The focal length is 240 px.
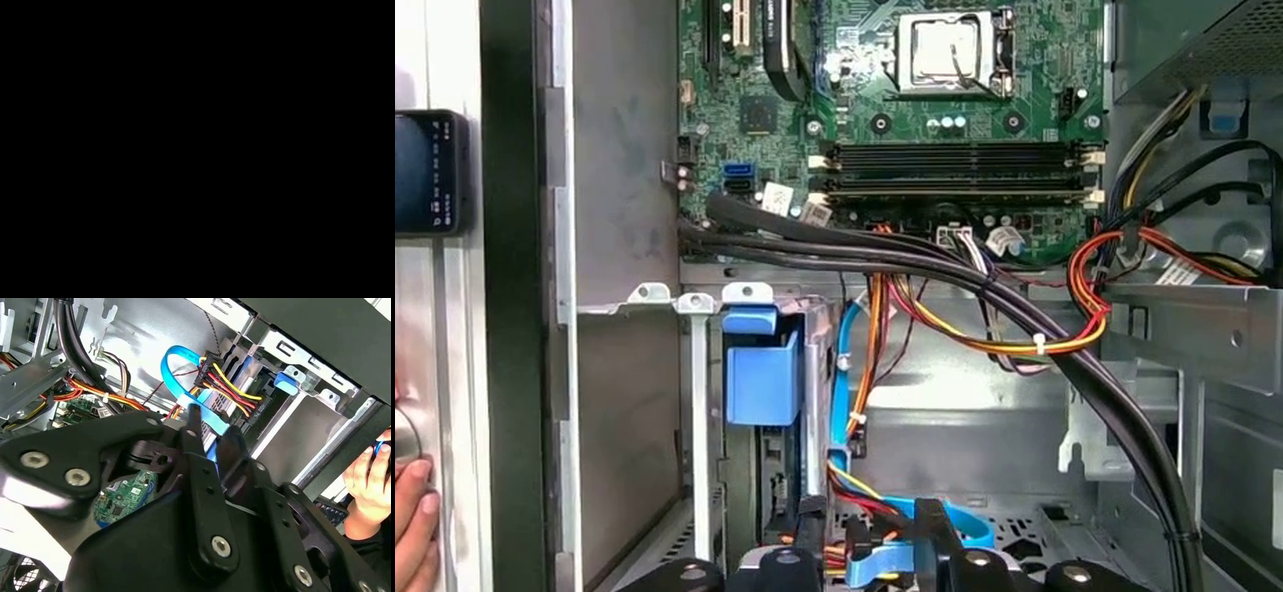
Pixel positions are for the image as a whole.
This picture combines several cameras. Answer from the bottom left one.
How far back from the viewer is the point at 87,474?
0.069 m

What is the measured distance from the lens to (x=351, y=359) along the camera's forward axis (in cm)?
14.8

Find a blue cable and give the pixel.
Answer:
(179, 350)

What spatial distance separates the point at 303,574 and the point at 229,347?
0.236 meters

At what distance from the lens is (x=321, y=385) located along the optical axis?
17.3 cm

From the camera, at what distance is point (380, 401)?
0.551 feet

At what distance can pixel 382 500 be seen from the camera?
1.265ft

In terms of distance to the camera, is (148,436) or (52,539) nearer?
(52,539)

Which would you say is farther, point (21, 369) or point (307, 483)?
point (307, 483)

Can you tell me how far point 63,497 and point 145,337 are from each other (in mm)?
269

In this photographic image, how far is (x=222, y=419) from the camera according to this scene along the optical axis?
0.580 feet

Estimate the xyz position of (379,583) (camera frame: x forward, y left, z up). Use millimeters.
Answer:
(83, -64, -48)

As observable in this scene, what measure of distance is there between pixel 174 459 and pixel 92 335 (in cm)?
18.5

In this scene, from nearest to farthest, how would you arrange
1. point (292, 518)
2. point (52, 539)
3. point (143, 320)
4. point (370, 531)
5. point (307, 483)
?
point (52, 539), point (292, 518), point (307, 483), point (143, 320), point (370, 531)

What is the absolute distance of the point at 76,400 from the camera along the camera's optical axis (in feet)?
0.996

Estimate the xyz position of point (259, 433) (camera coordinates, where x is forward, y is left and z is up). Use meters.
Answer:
(0.193, -0.052, 0.008)

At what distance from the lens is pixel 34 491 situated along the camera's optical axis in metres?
0.060
